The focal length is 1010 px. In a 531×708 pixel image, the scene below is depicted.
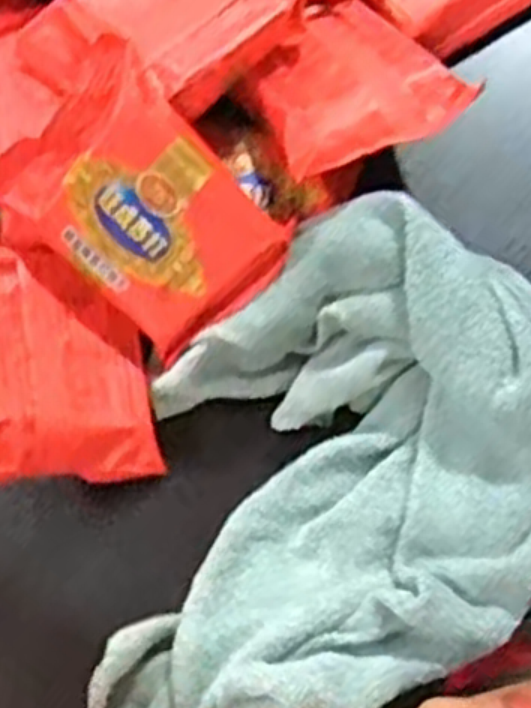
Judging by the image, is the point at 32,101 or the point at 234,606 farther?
the point at 32,101

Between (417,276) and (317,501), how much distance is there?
0.08 metres

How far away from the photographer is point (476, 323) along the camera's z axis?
0.33 metres

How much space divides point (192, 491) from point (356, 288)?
95mm

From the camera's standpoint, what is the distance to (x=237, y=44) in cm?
35.4

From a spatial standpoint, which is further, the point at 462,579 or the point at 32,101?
the point at 32,101

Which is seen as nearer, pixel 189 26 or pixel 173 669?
pixel 173 669

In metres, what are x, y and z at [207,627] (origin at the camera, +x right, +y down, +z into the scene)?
(-0.019, 0.090, 0.321)

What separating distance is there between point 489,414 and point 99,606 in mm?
160

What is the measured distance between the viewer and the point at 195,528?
0.37 m

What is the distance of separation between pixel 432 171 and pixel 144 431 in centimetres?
90.4

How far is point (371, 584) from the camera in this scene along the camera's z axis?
328 mm

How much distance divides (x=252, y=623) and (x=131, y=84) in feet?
0.56

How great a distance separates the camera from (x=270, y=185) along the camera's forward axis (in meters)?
0.37

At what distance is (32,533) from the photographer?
1.202 ft

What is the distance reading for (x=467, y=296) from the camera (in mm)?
327

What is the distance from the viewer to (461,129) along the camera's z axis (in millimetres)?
1123

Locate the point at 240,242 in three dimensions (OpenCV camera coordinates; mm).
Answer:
(-8, -35, 336)

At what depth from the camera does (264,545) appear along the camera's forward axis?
0.34 meters

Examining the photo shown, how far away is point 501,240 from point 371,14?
0.87 m

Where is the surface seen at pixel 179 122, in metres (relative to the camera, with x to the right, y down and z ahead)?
(-0.027, -0.072, 0.337)
